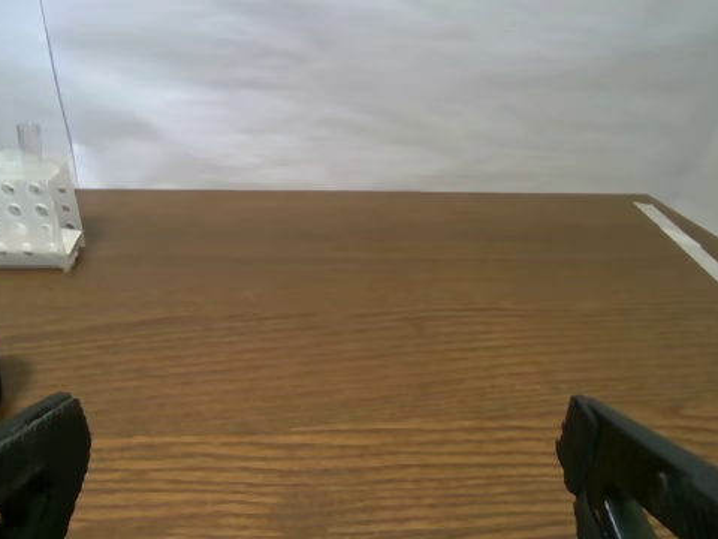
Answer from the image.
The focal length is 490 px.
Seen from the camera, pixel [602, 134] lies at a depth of 0.67 metres.
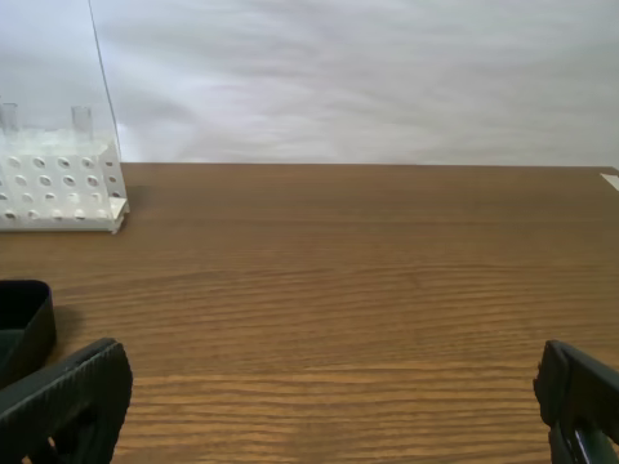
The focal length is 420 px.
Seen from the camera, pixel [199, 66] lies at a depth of 0.56 metres.
